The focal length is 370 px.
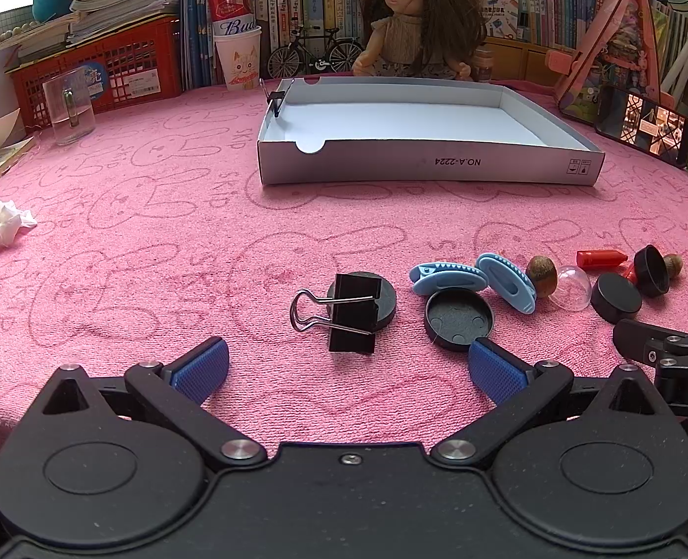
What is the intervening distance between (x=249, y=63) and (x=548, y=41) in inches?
22.60

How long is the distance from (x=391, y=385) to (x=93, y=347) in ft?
0.492

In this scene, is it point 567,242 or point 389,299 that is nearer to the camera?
point 389,299

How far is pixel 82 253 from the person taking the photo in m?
0.211

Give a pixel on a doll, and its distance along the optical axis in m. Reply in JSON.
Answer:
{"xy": [417, 16], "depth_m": 0.436}

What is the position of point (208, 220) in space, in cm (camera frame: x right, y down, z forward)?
(-9.2, -3.9, 23.6)

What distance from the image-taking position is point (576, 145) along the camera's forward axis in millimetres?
297

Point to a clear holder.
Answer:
(68,113)

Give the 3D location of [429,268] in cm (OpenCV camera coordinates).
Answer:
(4.3, -0.5, 18.1)

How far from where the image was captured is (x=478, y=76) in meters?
0.519

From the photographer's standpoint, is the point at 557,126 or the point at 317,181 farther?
the point at 557,126

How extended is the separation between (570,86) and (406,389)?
1.717ft

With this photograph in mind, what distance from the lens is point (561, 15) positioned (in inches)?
19.70

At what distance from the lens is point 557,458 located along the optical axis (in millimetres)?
53

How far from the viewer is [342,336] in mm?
155

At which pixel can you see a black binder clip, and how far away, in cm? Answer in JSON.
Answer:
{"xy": [347, 313], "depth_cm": 15.5}

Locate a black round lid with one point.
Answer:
[382, 299]

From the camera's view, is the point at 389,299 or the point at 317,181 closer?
the point at 389,299

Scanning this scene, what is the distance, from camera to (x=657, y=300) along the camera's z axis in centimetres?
17.5

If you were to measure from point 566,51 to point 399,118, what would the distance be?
20.50 inches

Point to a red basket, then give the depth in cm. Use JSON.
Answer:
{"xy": [105, 61], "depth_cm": 46.3}

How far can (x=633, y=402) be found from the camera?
7.1 cm

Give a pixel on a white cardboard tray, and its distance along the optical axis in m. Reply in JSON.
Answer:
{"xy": [428, 166], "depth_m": 0.262}
